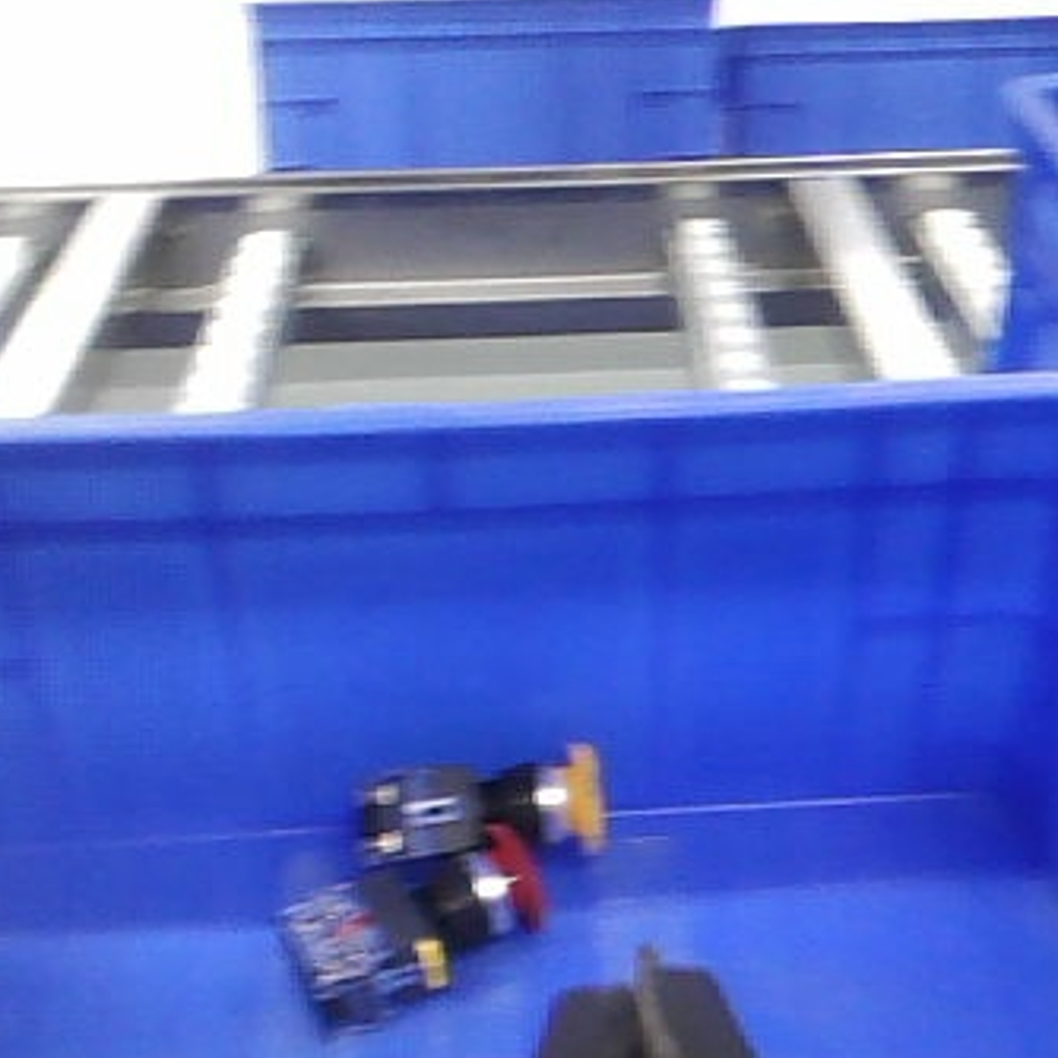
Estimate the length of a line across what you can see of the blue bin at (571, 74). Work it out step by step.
True size ≈ 36.0 cm
Opposite edges: (262, 88), (715, 76)
Apparent size = √((715 - 262)² + (88 - 76)²) = 453 px
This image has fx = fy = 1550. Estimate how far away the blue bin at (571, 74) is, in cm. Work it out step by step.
Depth = focal length × true size / apparent size = 1550 × 36.0 / 453 = 123.2 cm
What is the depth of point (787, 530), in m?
0.472
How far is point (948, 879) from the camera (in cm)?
50.5
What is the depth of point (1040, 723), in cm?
50.5
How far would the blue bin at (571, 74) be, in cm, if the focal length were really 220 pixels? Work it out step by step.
Depth = focal length × true size / apparent size = 220 × 36.0 / 453 = 17.5 cm
